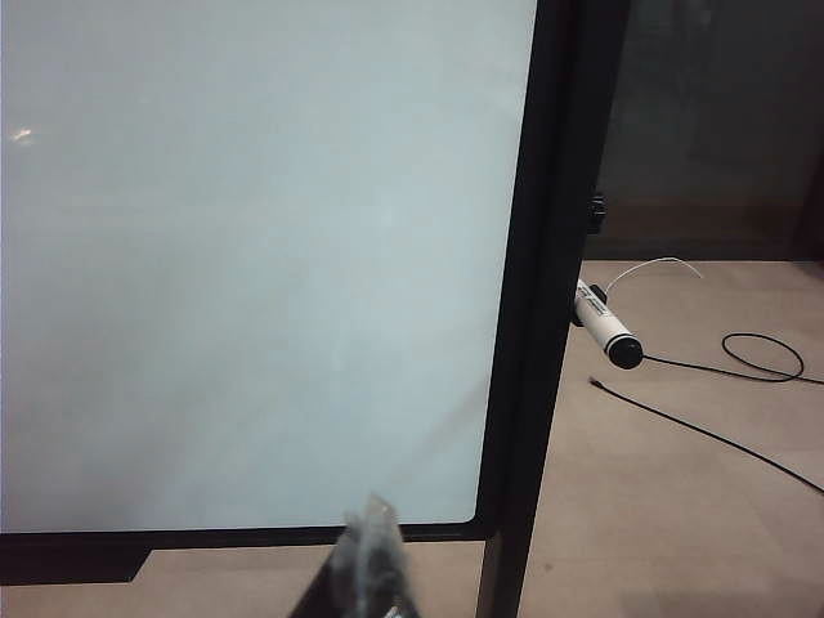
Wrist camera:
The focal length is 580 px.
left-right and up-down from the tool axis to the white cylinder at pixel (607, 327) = Right by 9 cm; down by 7 cm.
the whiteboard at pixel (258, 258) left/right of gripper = Left.
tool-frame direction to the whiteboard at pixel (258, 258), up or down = Down.
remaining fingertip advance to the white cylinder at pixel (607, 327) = 17 cm.
